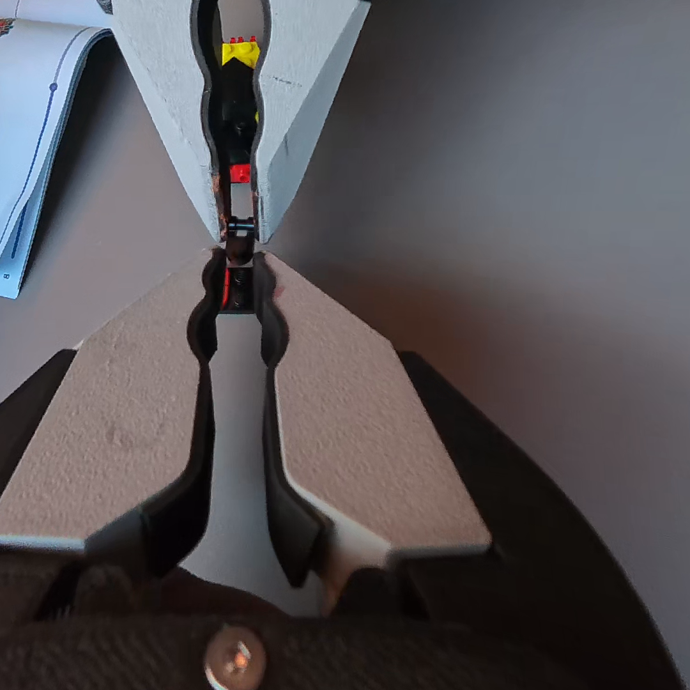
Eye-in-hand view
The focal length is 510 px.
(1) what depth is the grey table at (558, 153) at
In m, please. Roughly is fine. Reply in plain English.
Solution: From the viewpoint of this photo, the grey table at (558, 153) is 0.20 m away.
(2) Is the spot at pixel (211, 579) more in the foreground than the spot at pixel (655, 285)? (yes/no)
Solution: Yes
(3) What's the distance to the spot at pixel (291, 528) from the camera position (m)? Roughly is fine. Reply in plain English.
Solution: In camera coordinates, the spot at pixel (291, 528) has a depth of 0.08 m.
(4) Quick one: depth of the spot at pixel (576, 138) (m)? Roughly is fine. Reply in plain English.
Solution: The estimated depth of the spot at pixel (576, 138) from the camera is 0.20 m.
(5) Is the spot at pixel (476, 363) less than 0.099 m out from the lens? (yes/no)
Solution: No
